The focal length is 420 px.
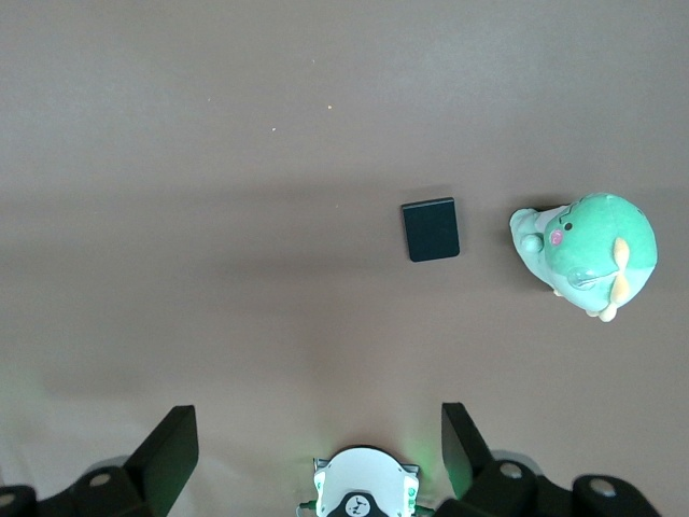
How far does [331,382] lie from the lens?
698mm

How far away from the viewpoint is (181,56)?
1.841ft

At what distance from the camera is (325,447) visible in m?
0.74

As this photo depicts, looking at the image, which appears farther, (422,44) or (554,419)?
(554,419)

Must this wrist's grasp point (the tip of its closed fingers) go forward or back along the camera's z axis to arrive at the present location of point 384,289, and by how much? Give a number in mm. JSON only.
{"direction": "forward", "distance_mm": 469}

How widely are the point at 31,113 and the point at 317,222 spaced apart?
0.45m

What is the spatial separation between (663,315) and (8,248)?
1032mm

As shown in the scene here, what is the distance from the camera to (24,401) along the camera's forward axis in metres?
0.80

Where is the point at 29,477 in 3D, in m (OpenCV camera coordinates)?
(-0.665, 0.456, 0.867)

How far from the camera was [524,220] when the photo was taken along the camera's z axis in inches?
20.99

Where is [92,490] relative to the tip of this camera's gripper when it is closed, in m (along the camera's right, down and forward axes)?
(-0.050, -0.004, -0.065)

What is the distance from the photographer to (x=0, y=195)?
2.169 feet

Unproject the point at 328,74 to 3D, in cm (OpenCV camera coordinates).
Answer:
(-2.4, -24.4, 54.6)

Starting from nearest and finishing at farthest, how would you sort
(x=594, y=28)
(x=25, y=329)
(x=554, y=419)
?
(x=594, y=28)
(x=554, y=419)
(x=25, y=329)

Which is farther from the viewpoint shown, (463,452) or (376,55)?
(376,55)

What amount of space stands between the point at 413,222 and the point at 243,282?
281mm

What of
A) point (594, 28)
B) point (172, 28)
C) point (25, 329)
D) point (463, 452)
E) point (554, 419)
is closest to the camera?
point (463, 452)

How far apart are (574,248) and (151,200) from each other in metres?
0.58

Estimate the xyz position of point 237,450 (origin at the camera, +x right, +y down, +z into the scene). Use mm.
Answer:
(-204, 355, 773)

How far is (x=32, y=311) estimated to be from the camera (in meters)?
0.73

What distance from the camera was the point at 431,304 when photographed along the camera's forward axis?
2.072 feet

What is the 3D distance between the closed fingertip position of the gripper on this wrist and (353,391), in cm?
55.9

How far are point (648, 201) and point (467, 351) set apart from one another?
32.1 centimetres

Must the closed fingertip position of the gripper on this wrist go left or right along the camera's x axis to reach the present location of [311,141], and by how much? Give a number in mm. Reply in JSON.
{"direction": "left", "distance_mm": 38}

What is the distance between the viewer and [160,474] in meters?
0.12

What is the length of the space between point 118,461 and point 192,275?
455 mm

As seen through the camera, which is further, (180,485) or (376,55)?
(376,55)
